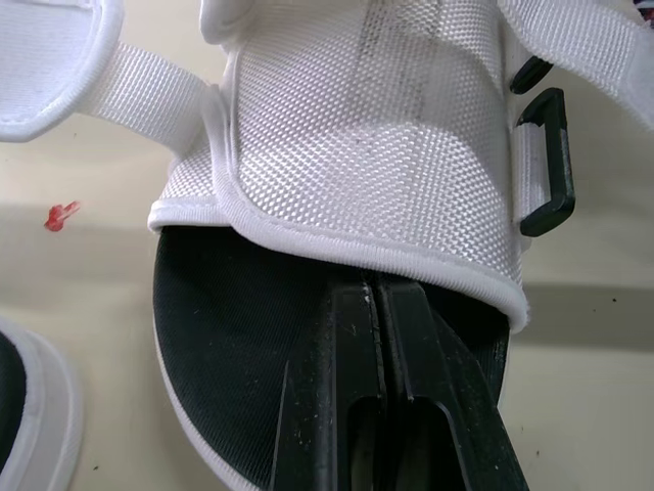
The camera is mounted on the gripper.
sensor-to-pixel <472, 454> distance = 5.3 centimeters
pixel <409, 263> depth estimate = 7.9 centimeters
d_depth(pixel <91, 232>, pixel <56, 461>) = 4.9 centimeters
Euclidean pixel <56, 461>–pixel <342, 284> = 7.9 centimeters
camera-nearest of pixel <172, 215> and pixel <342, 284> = Pixel <342, 284>
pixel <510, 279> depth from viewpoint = 8.9 centimeters
